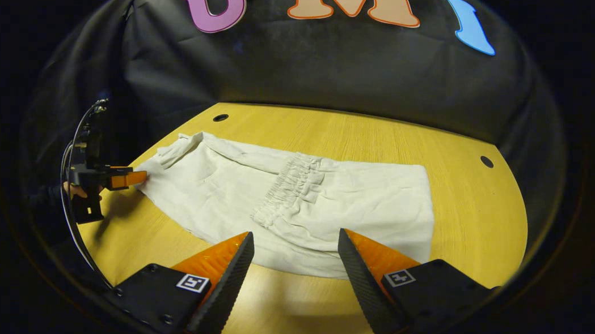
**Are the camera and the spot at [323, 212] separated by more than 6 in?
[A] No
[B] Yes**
[B]

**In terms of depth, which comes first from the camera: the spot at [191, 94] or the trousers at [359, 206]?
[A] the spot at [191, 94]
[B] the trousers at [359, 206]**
[B]

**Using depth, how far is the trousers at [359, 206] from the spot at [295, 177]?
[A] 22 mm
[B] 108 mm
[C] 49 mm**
[B]

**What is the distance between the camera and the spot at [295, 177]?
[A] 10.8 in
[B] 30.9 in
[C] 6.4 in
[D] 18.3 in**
[A]

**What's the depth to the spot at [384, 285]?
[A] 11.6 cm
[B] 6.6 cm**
[B]

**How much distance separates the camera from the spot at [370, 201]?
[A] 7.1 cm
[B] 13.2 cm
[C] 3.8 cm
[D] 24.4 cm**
[D]

